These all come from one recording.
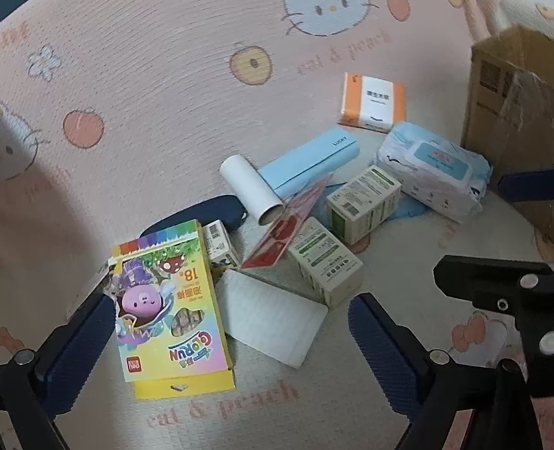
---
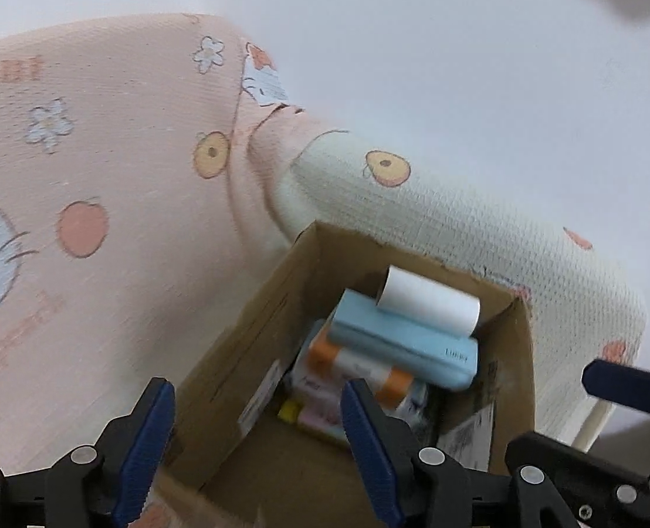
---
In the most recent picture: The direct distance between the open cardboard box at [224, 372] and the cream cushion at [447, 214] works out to 29.6 cm.
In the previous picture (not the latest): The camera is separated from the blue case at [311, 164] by 37.7 cm.
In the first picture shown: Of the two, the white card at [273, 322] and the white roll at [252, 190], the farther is the white roll.
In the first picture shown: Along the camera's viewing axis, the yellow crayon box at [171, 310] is 27.1 cm out.
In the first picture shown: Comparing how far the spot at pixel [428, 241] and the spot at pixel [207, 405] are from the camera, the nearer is the spot at pixel [207, 405].
